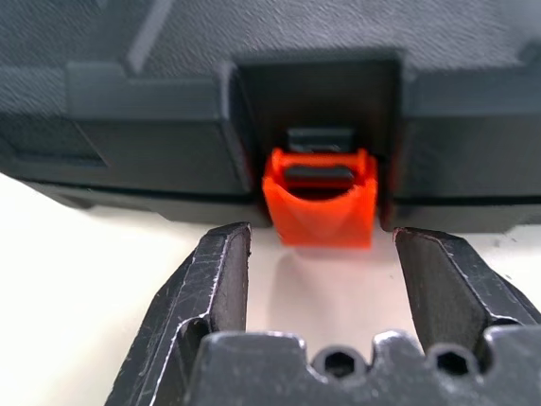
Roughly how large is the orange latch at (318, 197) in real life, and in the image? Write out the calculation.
Physical size: about 2.6 cm
Edges: (265, 197), (375, 198)
Size in pixels = sqrt((375 - 265)^2 + (198 - 197)^2) = 110 px
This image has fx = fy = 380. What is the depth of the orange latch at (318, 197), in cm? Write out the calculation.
Depth = focal length * physical size / size in pixels = 380 * 2.6 / 110 = 9.0 cm
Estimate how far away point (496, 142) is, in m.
0.071
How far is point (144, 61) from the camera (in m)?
0.077
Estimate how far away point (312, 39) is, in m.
0.072
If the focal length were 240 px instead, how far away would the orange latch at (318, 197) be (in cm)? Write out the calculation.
Depth = focal length * physical size / size in pixels = 240 * 2.6 / 110 = 5.7 cm
